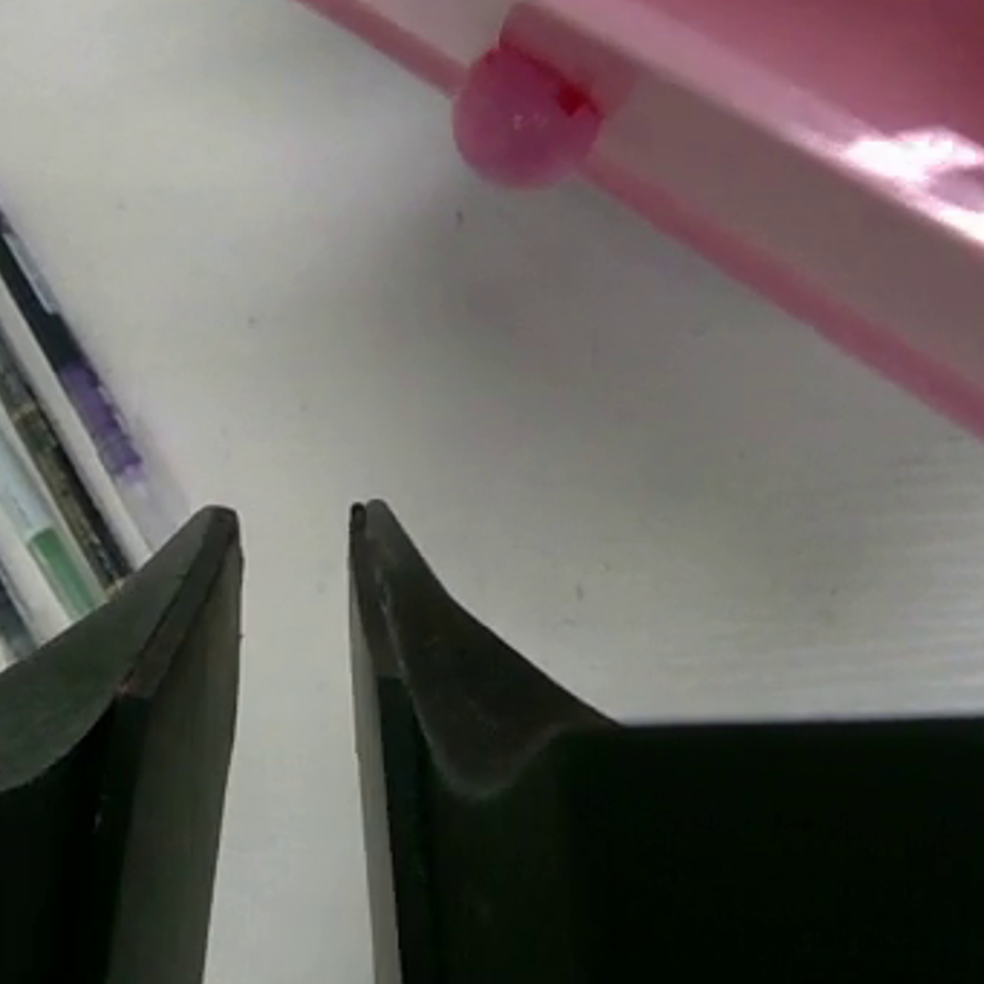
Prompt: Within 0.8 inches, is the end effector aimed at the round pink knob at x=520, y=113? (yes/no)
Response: No.

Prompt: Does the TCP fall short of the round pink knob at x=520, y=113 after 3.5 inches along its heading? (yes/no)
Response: No.

